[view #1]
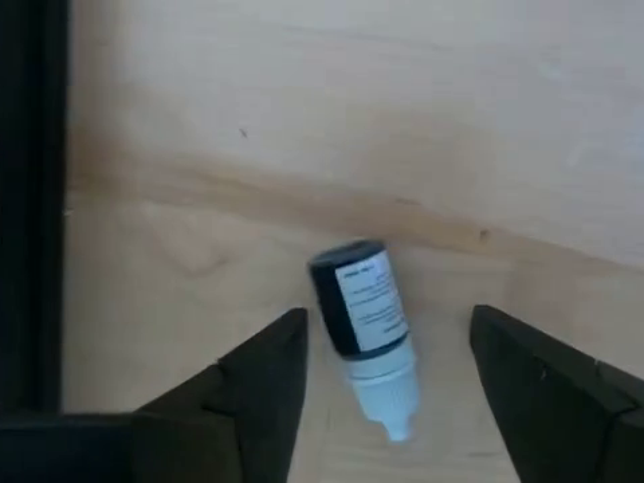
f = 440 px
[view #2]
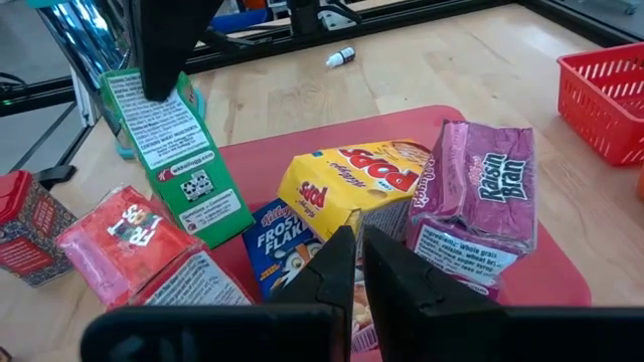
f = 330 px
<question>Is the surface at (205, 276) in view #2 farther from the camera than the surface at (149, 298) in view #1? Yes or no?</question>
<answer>yes</answer>
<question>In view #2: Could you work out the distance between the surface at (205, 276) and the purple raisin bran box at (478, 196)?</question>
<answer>0.120 meters</answer>
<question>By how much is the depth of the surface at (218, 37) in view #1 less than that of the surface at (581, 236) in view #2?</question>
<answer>0.140 meters</answer>
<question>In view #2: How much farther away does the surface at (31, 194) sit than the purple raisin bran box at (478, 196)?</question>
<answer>0.147 meters</answer>
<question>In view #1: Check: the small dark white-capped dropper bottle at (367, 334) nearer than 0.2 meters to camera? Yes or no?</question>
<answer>yes</answer>
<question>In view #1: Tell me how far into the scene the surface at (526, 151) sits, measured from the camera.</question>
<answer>0.092 meters</answer>
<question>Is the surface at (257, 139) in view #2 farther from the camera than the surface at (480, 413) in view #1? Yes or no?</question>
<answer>yes</answer>
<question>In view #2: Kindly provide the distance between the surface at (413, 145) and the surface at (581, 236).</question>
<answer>0.140 meters</answer>
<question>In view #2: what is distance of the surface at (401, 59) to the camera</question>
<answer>0.484 meters</answer>
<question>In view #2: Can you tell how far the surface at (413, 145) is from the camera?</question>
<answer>0.273 meters</answer>
